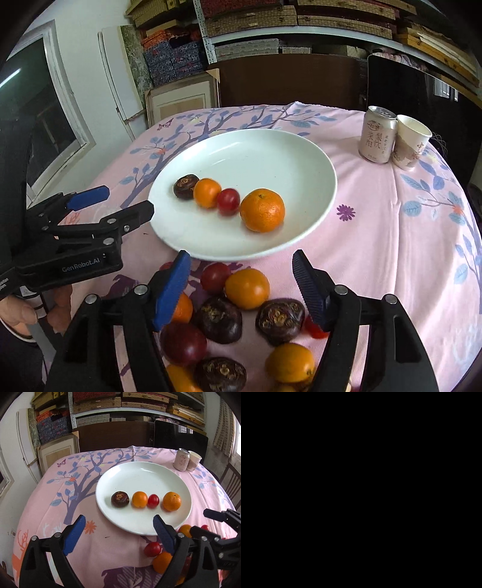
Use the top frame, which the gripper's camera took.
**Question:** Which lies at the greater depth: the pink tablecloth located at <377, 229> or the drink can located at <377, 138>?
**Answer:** the drink can

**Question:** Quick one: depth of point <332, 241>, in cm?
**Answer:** 18.7cm

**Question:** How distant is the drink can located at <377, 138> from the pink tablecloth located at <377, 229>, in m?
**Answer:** 0.156m

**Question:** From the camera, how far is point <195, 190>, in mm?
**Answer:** 229mm

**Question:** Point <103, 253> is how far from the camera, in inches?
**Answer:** 3.2in

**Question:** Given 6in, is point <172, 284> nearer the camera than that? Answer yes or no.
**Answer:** yes

